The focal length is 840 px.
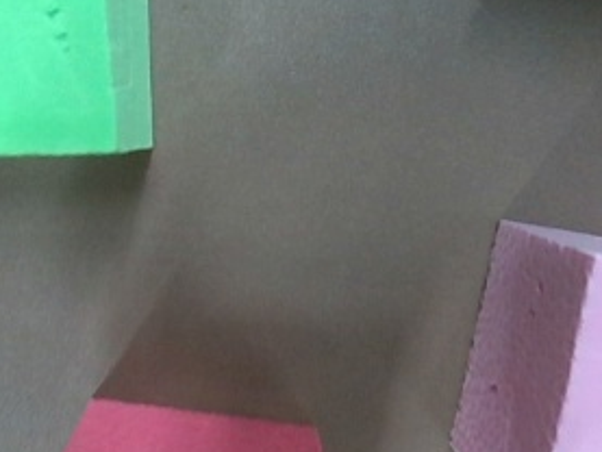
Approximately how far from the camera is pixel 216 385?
213mm

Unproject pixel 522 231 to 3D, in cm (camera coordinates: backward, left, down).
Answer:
(-19.5, -5.0, 0.2)

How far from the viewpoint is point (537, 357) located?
0.571 ft

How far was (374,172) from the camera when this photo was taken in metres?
0.209

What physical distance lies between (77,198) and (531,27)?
117 millimetres

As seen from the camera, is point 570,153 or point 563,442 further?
point 570,153

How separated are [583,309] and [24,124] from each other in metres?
0.106

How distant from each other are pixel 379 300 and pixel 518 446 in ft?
0.172

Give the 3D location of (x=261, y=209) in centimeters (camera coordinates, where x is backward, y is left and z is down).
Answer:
(-20.8, 1.0, -0.4)

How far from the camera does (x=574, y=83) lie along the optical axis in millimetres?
210

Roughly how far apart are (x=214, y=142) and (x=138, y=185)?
2.1 centimetres

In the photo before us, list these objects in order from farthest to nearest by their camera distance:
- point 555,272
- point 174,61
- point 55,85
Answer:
point 174,61, point 555,272, point 55,85

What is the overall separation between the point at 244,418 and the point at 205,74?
3.42 inches

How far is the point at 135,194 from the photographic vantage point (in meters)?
0.205

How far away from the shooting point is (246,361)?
21.3 cm

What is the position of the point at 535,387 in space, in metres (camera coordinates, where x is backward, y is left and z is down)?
(-0.173, -0.047, 0.033)

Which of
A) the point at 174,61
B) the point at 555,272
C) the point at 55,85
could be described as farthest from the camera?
the point at 174,61

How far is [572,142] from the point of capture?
0.694 ft

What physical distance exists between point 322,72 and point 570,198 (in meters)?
0.068

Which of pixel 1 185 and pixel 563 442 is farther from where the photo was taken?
pixel 1 185

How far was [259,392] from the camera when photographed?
0.214 metres

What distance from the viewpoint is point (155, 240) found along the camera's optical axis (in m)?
0.207
